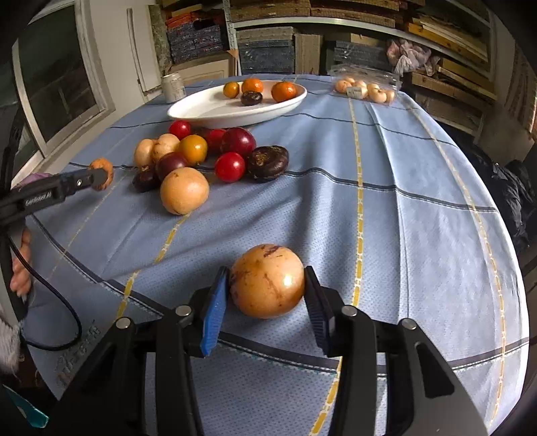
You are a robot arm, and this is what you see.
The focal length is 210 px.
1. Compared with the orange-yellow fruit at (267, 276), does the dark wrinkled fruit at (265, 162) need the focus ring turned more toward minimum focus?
no
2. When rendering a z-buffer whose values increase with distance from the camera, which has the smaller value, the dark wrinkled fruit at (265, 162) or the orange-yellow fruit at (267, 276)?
the orange-yellow fruit
